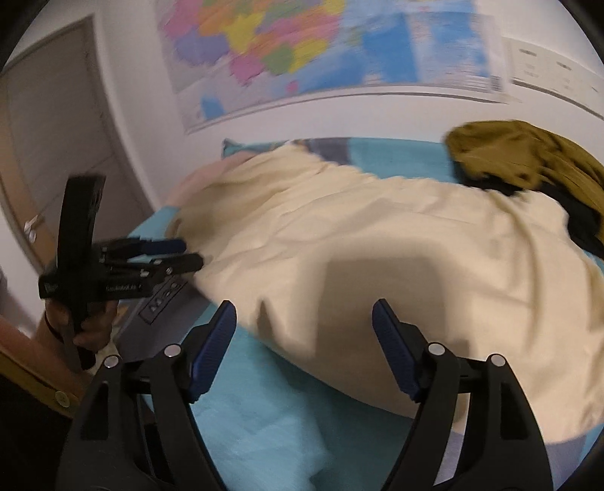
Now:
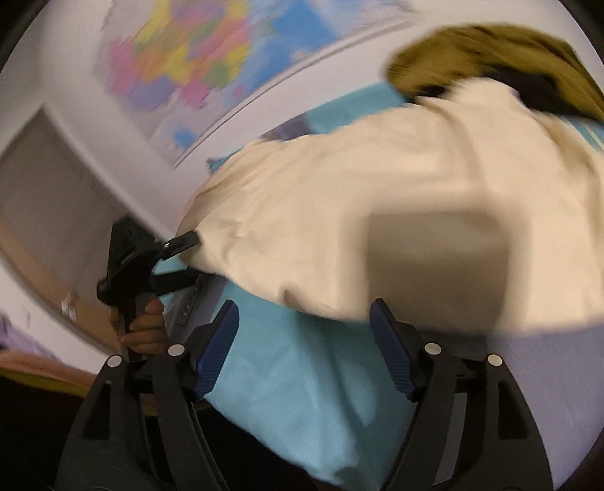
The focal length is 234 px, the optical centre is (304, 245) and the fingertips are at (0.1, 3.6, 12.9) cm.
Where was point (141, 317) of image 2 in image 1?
[99, 316]
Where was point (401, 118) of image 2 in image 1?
[469, 203]
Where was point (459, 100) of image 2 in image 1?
[527, 211]
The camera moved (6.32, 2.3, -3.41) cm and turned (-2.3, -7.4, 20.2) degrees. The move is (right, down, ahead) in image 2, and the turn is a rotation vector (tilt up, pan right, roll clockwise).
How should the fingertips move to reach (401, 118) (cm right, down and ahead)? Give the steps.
Match in image 1: (469, 203)
Lens distortion: too large to triangulate
Depth by eye ≈ 19.4 cm
Right of the camera ≈ 9.7 cm
Down from the camera ≈ -12.7 cm
Offset = (right, down, depth) - fingertips = (9.7, -12.7, 19.4) - (0.1, 3.6, 12.9) = (9.6, -16.3, 6.5) cm
Between the fingers? no
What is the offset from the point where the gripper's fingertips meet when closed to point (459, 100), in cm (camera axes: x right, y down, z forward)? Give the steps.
Match in image 1: (527, 211)
Lens distortion: too large to triangulate
Depth by eye ≈ 14.8 cm
Right of the camera ≈ 14.4 cm
Down from the camera ≈ -13.5 cm
Offset = (right, down, depth) - fingertips = (14.4, -13.5, 14.8) - (0.1, 3.6, 12.9) = (14.3, -17.1, 1.9) cm
Between the fingers? no
